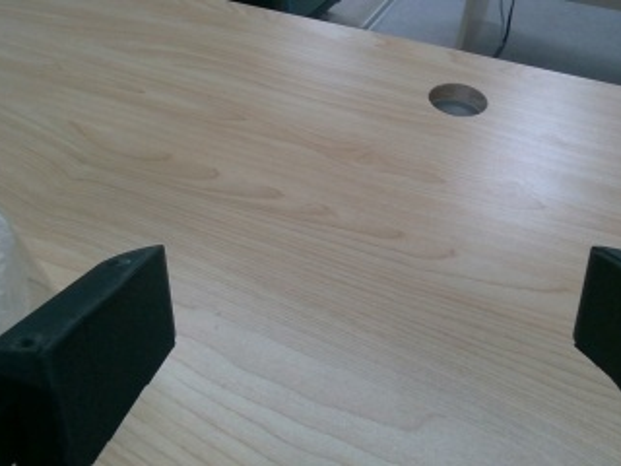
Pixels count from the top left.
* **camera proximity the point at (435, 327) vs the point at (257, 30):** point at (435, 327)
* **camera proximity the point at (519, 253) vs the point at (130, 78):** point at (519, 253)
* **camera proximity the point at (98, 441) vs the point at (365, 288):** point at (98, 441)
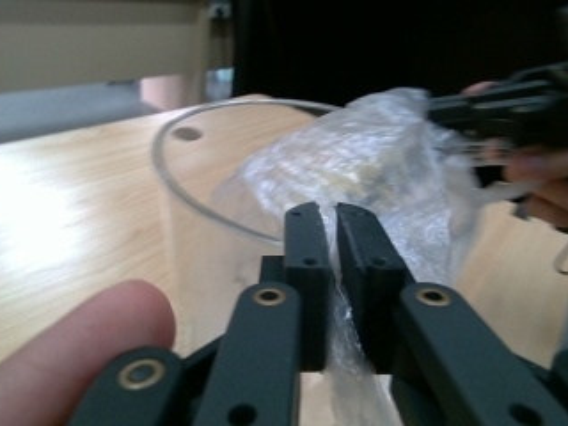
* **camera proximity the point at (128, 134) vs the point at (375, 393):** point at (375, 393)
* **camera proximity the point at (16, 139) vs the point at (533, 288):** point at (533, 288)
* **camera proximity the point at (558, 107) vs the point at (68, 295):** point at (558, 107)
